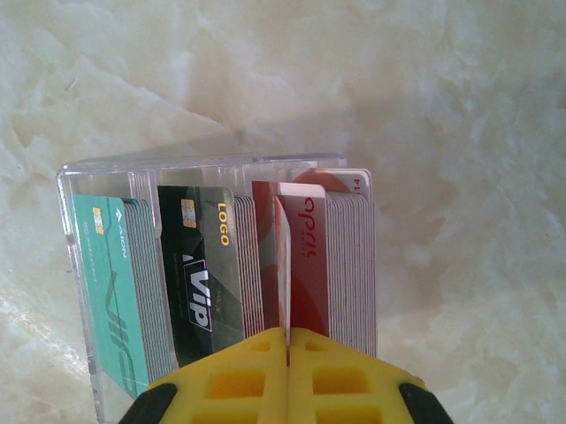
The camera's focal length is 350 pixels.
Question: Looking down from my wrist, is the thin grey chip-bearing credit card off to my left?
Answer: yes

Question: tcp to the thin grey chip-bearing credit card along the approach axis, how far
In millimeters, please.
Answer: 46

